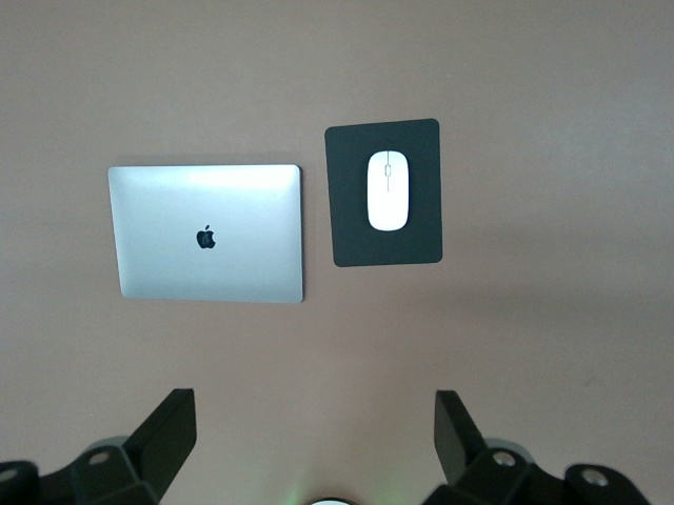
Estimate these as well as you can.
Cutting the print down the middle and keeping only the left piece, would you still have most of the laptop at (204, 231)?
(A) yes (B) no
Answer:
A
Sweeping across the picture rightward, which of the white mouse at (387, 167) or the laptop at (204, 231) gets touched first?
(A) the white mouse (B) the laptop
Answer:
B
If a lid made to fit the white mouse at (387, 167) were put over the laptop at (204, 231), would it be too small?
(A) no (B) yes
Answer:
B
